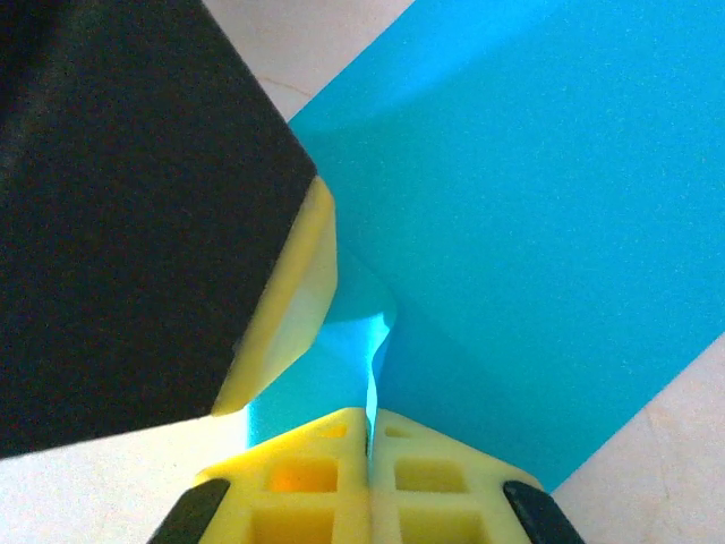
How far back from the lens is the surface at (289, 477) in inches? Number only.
2.9
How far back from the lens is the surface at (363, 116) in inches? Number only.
4.2
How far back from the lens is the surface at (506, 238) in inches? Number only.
3.8
